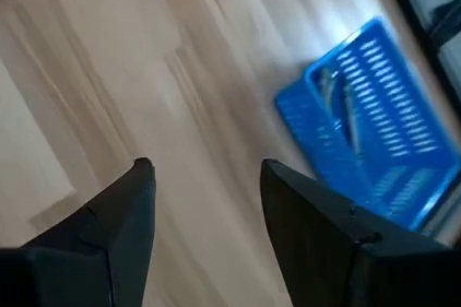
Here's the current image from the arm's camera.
Q1. What would it take, sideways and vertically, for the arm to point at the blue basket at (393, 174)? A rough figure will do.
A1. 19 cm to the right, 12 cm down.

Q2. How far away along the pointing direction is the blue basket from the gripper fingertips? A rough figure will do.
A2. About 20 cm.

